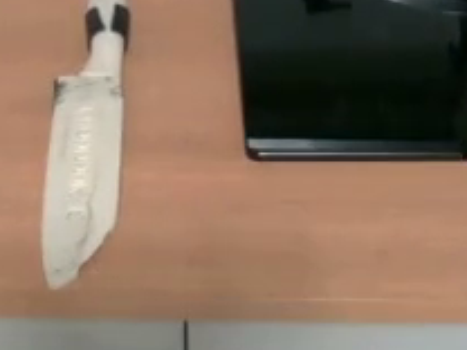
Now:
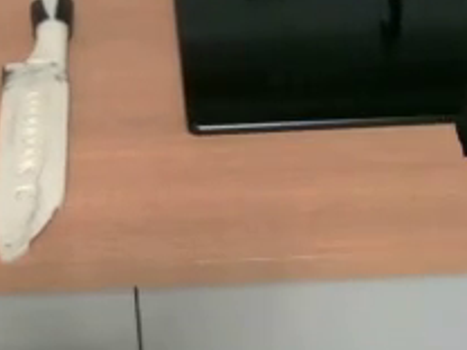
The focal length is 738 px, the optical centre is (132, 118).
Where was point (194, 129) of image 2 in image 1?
[253, 153]
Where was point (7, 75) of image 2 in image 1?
[60, 87]
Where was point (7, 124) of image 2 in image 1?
[59, 140]
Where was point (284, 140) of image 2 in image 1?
[348, 170]
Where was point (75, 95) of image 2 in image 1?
[130, 112]
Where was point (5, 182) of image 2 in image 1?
[55, 202]
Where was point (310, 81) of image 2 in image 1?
[377, 108]
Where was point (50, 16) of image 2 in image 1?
[106, 27]
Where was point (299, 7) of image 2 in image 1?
[364, 27]
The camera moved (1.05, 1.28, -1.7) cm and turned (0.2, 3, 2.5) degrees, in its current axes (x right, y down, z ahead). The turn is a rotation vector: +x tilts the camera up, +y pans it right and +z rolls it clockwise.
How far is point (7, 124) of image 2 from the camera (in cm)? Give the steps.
Match in image 1: (59, 140)
Lens distortion: small
Without the rotation = (59, 140) rotated by (-0.2, -3, -2.5) degrees = (21, 147)
Disparity in y = 147 - 124 = 23 px
Pixels from centre = 147 - 118 = 29 px
Depth = (focal length * move down - pixels from centre * move ahead) / disparity = (738 * 1.28 - 29 * (-1.7)) / 23 = (944.64 - (-49.3)) / 23 = 993.94 / 23 = 43.2 cm
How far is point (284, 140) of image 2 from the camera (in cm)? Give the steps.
Match in image 1: (348, 170)
Lens distortion: small
Without the rotation = (348, 170) rotated by (-0.2, -3, -2.5) degrees = (309, 163)
Disparity in x = 309 - 284 = 25 px
Pixels from centre = 309 - 132 = 177 px
Depth = (focal length * move right - pixels from centre * move ahead) / disparity = (738 * 1.05 - 177 * (-1.7)) / 25 = (774.9 - (-300.9)) / 25 = 1075.8 / 25 = 43.0 cm
